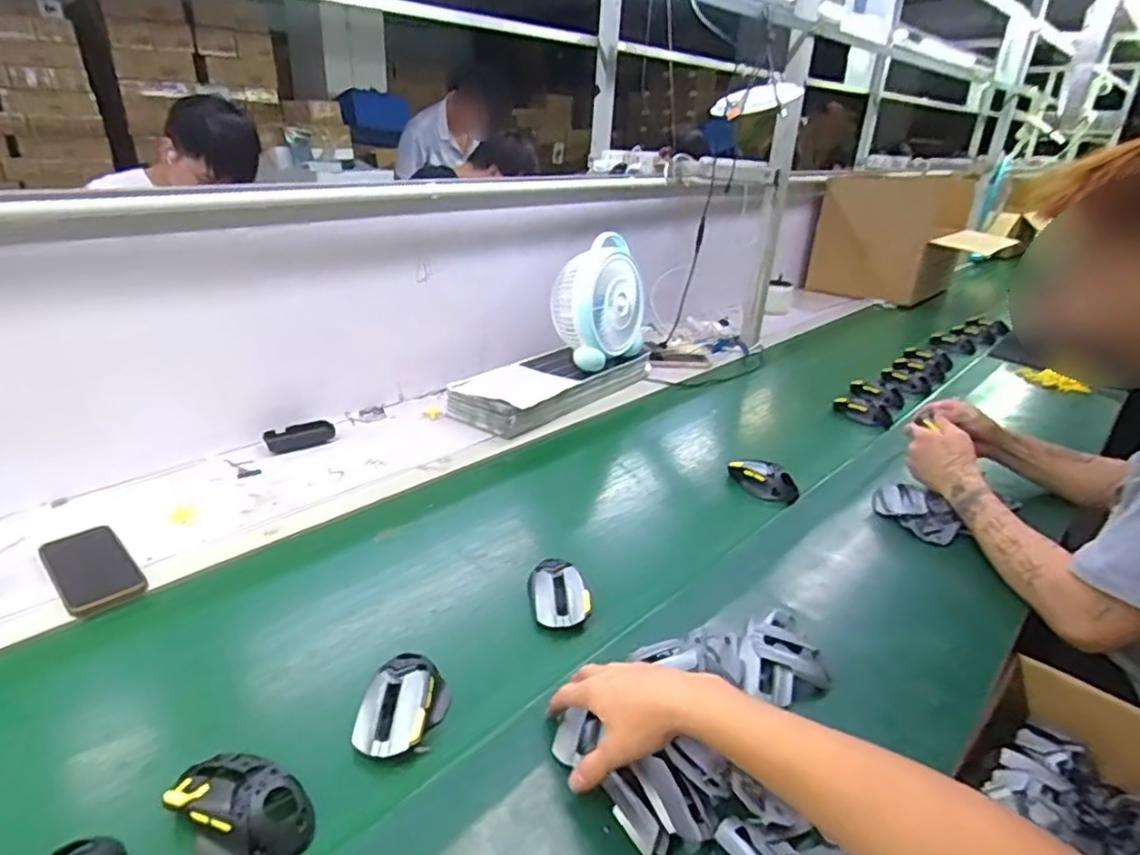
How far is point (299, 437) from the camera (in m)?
1.066
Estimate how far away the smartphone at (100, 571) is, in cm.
76.5
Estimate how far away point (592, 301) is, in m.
1.254
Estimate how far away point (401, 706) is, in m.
0.578
